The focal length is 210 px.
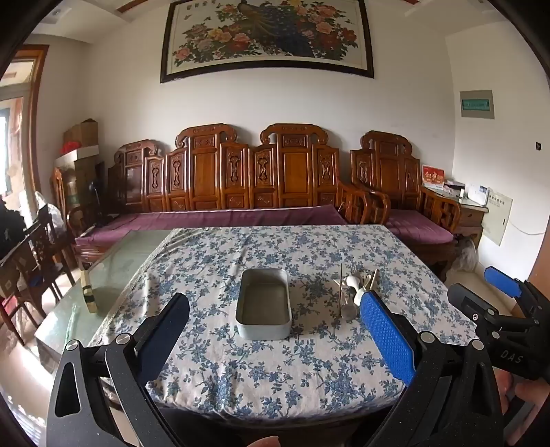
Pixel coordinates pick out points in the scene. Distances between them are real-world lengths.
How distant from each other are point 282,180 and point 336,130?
61.5cm

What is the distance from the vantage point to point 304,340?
427 mm

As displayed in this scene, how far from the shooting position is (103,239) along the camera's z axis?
1123 millimetres

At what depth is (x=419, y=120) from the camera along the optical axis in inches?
55.21

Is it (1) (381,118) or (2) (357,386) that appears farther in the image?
(1) (381,118)

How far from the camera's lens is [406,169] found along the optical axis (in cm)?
153.0

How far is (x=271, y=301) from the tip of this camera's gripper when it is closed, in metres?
0.44

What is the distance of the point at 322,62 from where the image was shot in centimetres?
125.2

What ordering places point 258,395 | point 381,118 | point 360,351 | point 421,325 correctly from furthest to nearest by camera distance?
point 381,118, point 421,325, point 360,351, point 258,395

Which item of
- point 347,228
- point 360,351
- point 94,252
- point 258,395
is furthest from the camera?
point 94,252

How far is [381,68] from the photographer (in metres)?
1.24

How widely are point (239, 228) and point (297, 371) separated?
2.364 feet

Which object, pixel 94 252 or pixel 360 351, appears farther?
pixel 94 252

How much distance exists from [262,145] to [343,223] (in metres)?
0.85

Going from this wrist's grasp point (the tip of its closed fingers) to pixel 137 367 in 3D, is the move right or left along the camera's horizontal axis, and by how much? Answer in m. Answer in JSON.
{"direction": "left", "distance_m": 0.052}

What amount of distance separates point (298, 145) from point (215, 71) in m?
0.94

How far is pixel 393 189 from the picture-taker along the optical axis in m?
1.57

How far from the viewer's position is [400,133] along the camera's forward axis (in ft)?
4.84

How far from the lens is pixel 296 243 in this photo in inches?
33.27

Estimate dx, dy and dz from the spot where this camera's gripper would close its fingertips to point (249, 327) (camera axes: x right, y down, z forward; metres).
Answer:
(-0.052, 0.159, 0.277)

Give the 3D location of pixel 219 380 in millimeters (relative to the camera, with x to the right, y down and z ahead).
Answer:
(-107, 285, 329)

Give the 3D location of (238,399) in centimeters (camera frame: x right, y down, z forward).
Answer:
(-6.5, 30.1, 29.4)

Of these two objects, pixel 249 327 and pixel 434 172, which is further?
pixel 434 172

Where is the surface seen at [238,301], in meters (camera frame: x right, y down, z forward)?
(-0.086, 0.161, 0.485)

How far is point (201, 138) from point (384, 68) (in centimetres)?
171.3

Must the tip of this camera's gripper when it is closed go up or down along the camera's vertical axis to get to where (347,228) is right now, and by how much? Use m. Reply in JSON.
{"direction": "up", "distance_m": 0.063}

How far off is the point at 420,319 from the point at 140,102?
2.33m
